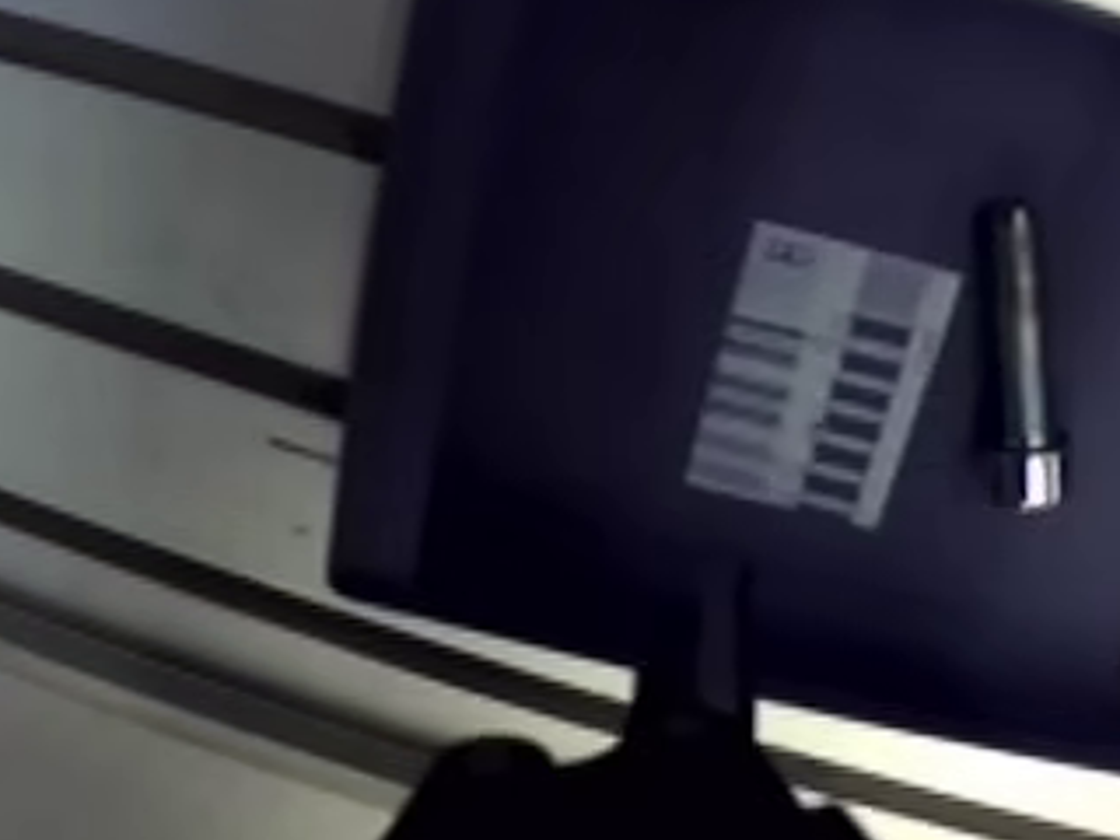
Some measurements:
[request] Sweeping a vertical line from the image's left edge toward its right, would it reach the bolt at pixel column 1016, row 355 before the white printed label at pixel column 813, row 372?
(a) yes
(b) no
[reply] (b) no
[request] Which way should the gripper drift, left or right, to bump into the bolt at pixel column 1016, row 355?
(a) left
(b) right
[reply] (b) right
